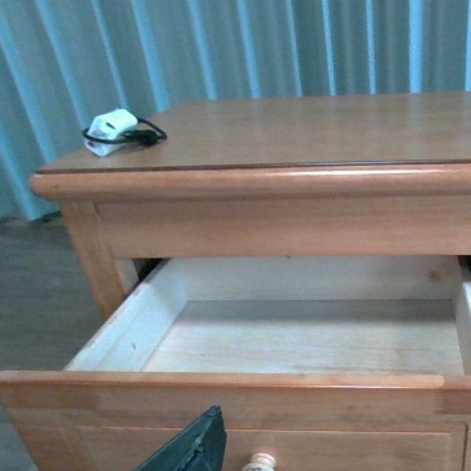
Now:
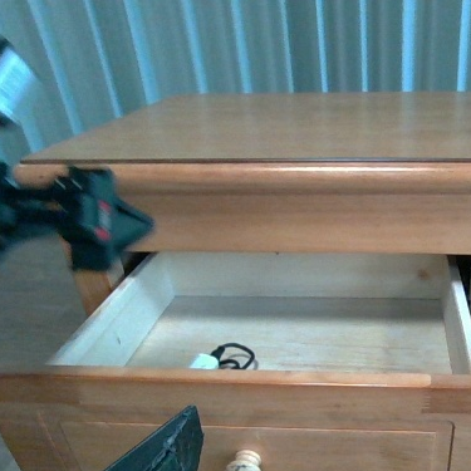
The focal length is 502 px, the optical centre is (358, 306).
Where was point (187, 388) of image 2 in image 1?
[203, 392]
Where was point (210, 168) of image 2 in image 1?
[221, 175]
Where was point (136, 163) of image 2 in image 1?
[148, 171]
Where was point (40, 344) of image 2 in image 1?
[57, 351]
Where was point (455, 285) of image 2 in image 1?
[466, 286]
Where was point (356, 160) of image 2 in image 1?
[365, 163]
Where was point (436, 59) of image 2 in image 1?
[443, 59]
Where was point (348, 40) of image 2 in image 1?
[355, 43]
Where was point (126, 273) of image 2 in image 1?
[140, 279]
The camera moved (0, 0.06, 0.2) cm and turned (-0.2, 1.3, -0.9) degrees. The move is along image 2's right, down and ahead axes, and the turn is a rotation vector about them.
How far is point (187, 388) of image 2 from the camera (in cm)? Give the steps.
Same point in image 1: (203, 392)
Lens distortion: small
Corrected for the turn = (203, 392) rotated by (0.2, -1.3, 0.9) degrees = (189, 388)
Disparity in x = 189 - 187 = 2 px, too small to triangulate
Depth ≈ 33.0 cm
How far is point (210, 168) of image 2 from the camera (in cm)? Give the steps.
Same point in image 1: (221, 175)
Lens distortion: small
Corrected for the turn = (221, 175) rotated by (0.2, -1.3, 0.9) degrees = (211, 170)
Disparity in y = 170 - 168 = 2 px, too small to triangulate
Depth ≈ 43.3 cm
